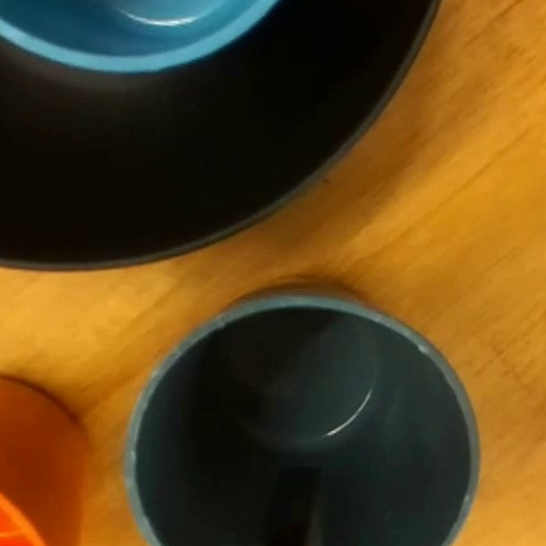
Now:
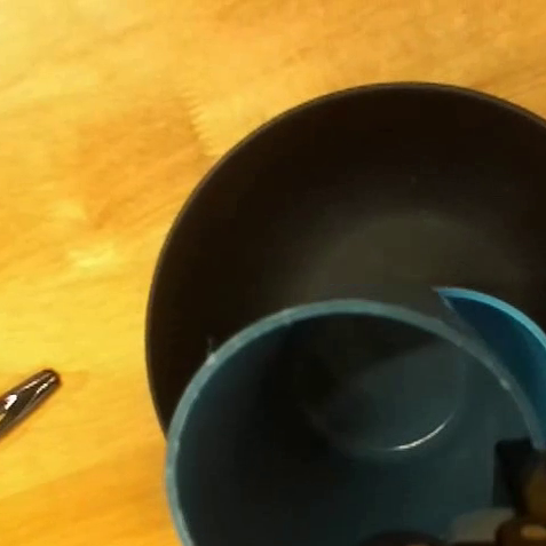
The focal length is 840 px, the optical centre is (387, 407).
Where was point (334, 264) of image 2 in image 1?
out of view
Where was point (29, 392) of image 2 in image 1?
out of view
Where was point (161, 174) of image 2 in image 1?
out of view
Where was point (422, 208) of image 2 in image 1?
out of view
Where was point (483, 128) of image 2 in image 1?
out of view
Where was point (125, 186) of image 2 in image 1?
out of view
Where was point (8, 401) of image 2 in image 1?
out of view
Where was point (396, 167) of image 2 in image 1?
out of view
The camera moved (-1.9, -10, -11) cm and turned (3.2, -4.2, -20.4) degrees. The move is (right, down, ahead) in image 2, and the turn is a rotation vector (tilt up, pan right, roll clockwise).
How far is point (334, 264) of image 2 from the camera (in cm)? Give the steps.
Same point in image 1: out of view, so can't triangulate
Estimated depth: about 32.8 cm
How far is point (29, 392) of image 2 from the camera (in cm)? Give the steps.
Same point in image 1: out of view, so can't triangulate
Estimated depth: about 35.0 cm
